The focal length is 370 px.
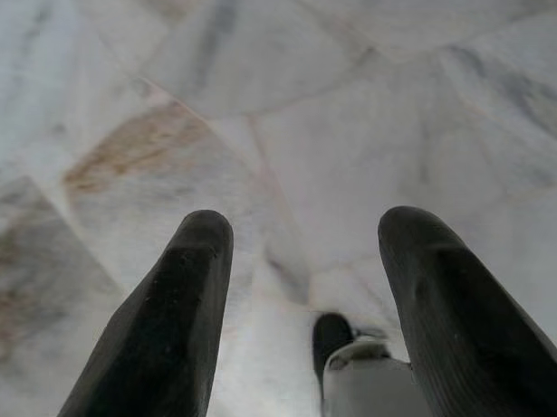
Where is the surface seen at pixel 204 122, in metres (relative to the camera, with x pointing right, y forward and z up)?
(-0.138, 0.697, 0.160)

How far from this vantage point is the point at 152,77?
0.737m

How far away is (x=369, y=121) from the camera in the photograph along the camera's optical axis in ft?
2.245

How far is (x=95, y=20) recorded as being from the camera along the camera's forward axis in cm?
82.7

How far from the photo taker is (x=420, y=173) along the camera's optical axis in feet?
2.177

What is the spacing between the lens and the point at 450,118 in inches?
26.80

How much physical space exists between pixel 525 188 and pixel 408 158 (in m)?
0.213

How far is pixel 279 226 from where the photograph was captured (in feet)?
2.168

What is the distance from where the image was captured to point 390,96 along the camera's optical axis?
0.694m

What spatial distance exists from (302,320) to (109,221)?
39.2cm

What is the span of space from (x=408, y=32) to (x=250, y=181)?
445 millimetres

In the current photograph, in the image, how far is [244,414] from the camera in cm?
61.5

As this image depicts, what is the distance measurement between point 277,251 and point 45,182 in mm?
471

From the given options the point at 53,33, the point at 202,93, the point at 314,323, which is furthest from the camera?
the point at 53,33

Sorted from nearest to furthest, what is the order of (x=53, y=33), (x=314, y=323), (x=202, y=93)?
(x=314, y=323), (x=202, y=93), (x=53, y=33)

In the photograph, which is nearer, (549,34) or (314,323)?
(314,323)

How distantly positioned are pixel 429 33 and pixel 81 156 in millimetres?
733

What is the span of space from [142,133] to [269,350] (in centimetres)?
46.1

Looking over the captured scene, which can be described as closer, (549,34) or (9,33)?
(549,34)

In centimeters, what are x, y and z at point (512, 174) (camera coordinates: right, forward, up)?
(42.0, 65.5, 6.2)

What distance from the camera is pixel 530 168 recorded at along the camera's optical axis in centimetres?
65.5

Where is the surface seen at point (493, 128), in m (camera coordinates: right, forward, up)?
(0.396, 0.674, 0.147)

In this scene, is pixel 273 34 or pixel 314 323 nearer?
pixel 314 323
